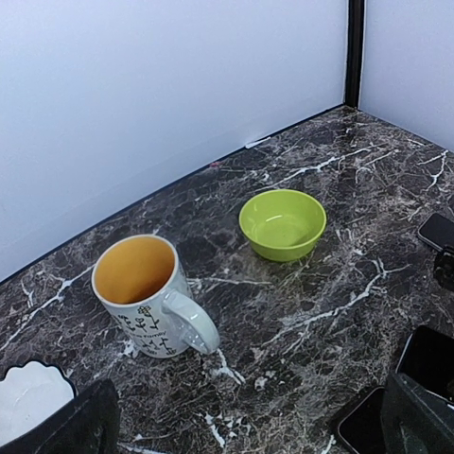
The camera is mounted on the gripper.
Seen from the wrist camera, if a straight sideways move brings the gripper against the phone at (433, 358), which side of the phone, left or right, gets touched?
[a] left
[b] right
a
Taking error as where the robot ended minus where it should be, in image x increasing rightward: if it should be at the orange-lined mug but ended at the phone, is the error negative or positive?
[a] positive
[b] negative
a
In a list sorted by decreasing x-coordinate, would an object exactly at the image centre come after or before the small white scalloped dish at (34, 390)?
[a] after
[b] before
b
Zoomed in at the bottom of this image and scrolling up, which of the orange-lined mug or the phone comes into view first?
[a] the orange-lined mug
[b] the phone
b
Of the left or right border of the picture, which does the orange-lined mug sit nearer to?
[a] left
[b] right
a
